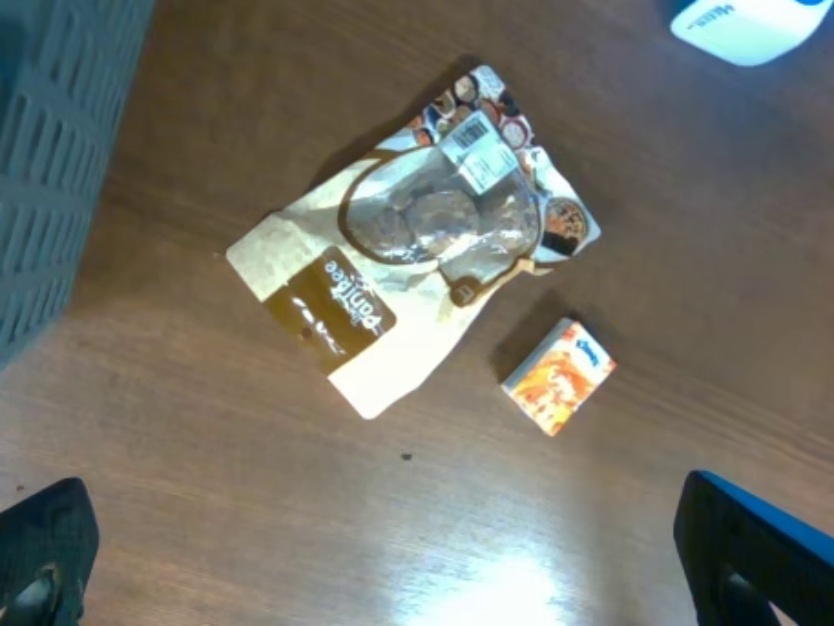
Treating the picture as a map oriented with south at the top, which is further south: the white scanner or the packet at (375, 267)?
the white scanner
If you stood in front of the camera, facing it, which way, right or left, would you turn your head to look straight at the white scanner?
left
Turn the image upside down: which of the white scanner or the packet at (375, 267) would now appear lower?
the white scanner
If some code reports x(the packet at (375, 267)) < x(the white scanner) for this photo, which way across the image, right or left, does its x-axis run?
right
